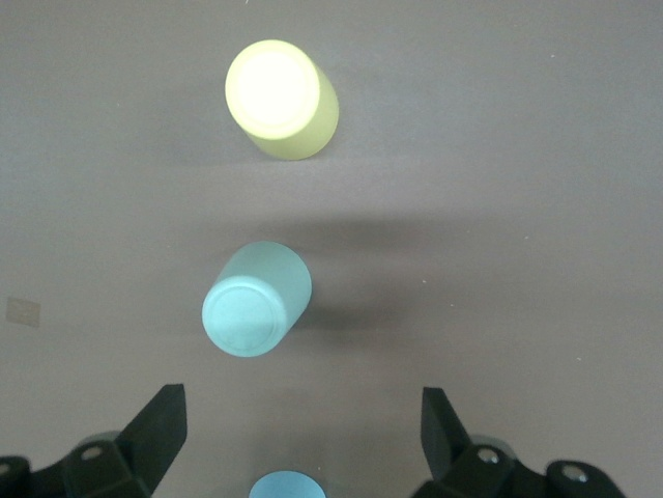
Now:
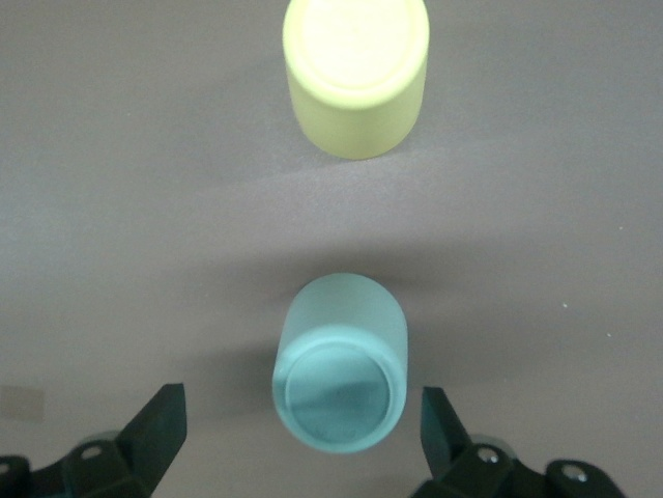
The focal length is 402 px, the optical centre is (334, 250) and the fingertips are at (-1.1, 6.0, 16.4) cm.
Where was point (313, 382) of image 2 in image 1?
[228, 310]
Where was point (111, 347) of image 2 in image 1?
[95, 277]
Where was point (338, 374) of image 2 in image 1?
[244, 306]
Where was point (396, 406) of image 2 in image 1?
[278, 330]
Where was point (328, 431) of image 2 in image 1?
[235, 341]
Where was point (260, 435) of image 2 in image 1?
[200, 344]
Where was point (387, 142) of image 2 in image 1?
[307, 152]
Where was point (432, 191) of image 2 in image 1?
[339, 189]
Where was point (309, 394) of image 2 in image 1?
[224, 317]
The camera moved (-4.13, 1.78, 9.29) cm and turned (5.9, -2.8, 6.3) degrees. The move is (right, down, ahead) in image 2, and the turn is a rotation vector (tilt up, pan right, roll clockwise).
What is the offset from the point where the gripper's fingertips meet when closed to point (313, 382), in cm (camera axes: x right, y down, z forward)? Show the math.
In image 1: (228, 310)
Lens distortion: small
Corrected for the turn = (228, 310) rotated by (-5.9, 2.8, -6.3) degrees = (256, 363)
Shift in x = 256 - 313 = -57 px
Pixels from centre = 256 - 334 = -78 px
Depth = (focal length * move right - pixels from centre * move ahead) / shift = (402 * (-4.13) - (-78) * 9.29) / (-57) = (-1660.26 - (-724.62)) / (-57) = -935.64 / (-57) = 16.4 cm
Right of the camera = (x - centre x) * depth / focal length = (313 - 334) * 16.4 / 402 = -0.9 cm
Down from the camera = (y - centre y) * depth / focal length = (382 - 250) * 16.4 / 402 = 5.4 cm
Offset = (right, down, depth) - fingertips = (-0.9, 5.4, 16.4) - (-1.1, 6.0, 16.4) = (0.2, -0.6, 0.0) cm
If I closed now, would that point be between the fingertips? yes
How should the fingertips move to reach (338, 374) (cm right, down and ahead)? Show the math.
In image 1: (244, 306)
Lens distortion: small
Corrected for the turn = (244, 306) rotated by (-5.9, 2.8, -6.3) degrees = (272, 357)
Shift in x = 272 - 338 = -66 px
Pixels from centre = 272 - 334 = -62 px
Depth = (focal length * move right - pixels from centre * move ahead) / shift = (402 * (-4.13) - (-62) * 9.29) / (-66) = (-1660.26 - (-575.98)) / (-66) = -1084.28 / (-66) = 16.4 cm
Right of the camera = (x - centre x) * depth / focal length = (338 - 334) * 16.4 / 402 = 0.2 cm
Down from the camera = (y - centre y) * depth / focal length = (374 - 250) * 16.4 / 402 = 5.1 cm
Offset = (right, down, depth) - fingertips = (0.2, 5.1, 16.4) - (-1.1, 6.0, 16.4) = (1.3, -0.9, 0.0) cm
If I closed now, would that point be between the fingertips? yes
